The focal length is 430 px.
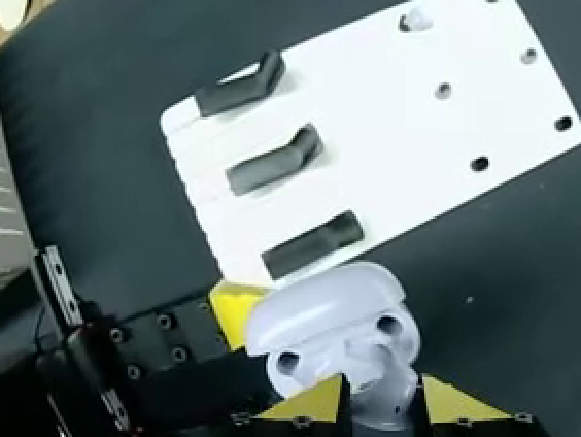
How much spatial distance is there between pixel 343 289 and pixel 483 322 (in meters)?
0.229

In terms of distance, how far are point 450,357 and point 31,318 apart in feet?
1.194

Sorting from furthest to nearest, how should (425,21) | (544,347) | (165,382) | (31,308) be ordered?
(31,308)
(544,347)
(425,21)
(165,382)

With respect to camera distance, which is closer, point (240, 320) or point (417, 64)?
point (240, 320)

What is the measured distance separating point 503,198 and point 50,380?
0.305 m

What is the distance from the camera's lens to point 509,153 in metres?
0.289

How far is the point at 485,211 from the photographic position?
0.977ft

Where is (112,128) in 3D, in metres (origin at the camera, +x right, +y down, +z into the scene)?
(-0.151, -0.072, 0.337)

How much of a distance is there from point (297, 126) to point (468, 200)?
0.137m

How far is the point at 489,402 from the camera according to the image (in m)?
0.295

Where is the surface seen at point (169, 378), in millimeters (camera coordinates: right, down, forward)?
(-49, 61, 158)

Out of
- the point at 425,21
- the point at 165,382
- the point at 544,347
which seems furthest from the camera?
the point at 544,347

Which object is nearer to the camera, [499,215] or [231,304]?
[231,304]

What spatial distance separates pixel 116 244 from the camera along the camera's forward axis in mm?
333

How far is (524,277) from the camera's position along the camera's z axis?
29.3 cm

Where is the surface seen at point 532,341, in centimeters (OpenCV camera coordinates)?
(18.5, 9.8, 29.2)

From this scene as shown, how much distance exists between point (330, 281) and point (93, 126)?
30.0 cm

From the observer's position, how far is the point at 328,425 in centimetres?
8.5

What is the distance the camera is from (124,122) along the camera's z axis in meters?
0.335

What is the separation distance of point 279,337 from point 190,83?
0.859 feet

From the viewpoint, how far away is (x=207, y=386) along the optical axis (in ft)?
0.514

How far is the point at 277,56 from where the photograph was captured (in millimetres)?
277

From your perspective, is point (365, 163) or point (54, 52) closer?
point (365, 163)
